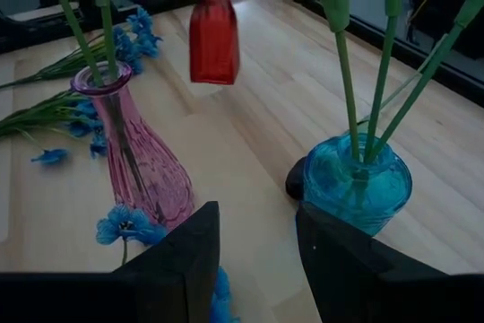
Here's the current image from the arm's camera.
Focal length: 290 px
[request] How much distance separates the camera from the pink vase at pixel (x=150, y=178) (centimetres)?
[reply] About 21.8 centimeters
[request] Find the offset of the long green stem at pixel (x=450, y=39) from the fingertip point, expressed in the gripper frame. Answer in centimetres.
[reply] Right: 10.4 centimeters, then up: 6.3 centimeters, then forward: 7.0 centimeters
[request] Give the depth of the red vase at pixel (x=213, y=34) relative to the camera. Answer in centimetres.
[reply] About 29.7 centimeters
[request] For alignment with the red vase at pixel (x=213, y=34), what lateral step should the arm take (centimetres)?
[reply] Left: 3.1 centimeters
[request] Please report the left/right offset of the pink vase at pixel (x=150, y=178) from the gripper. Answer in centimetres.
[reply] Left: 7.3 centimeters
